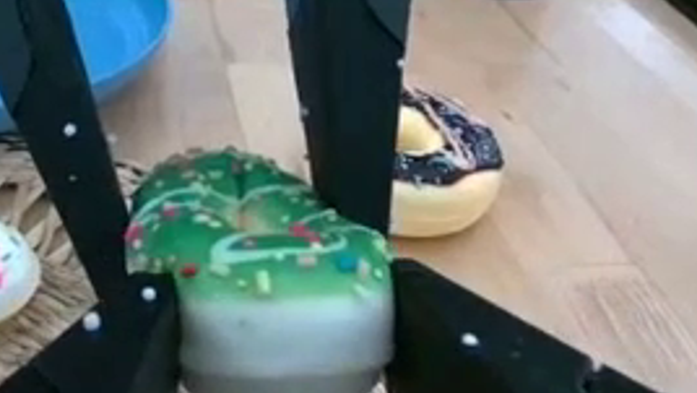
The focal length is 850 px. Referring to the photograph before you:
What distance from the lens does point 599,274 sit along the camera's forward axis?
1.120ft

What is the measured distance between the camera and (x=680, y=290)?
0.341 metres

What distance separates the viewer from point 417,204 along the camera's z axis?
0.320 meters

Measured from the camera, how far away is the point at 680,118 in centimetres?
45.4

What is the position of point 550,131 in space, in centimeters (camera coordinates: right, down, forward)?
(9.3, -3.1, 42.2)

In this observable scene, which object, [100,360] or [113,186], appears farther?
[113,186]

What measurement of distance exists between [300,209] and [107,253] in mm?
27

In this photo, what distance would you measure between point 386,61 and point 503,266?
0.225 metres

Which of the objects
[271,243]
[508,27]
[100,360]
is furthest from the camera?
[508,27]

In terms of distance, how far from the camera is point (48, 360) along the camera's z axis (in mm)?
73

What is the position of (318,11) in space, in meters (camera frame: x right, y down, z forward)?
(-0.004, -0.025, 0.117)

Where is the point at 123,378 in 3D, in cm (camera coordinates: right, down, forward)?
(-1.9, 1.5, 7.0)

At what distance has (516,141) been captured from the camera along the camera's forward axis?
1.346 ft

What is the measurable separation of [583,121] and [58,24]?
1.184 feet

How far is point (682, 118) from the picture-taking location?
45.4cm

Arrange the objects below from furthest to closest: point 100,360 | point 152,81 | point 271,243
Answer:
1. point 152,81
2. point 271,243
3. point 100,360

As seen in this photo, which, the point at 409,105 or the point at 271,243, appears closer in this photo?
the point at 271,243

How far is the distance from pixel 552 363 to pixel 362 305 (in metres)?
0.023

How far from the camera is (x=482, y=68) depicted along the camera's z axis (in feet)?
1.527

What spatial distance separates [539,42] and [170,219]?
0.429 metres

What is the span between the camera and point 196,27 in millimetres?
456

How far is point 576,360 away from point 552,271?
0.260 meters

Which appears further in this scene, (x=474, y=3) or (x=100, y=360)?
(x=474, y=3)
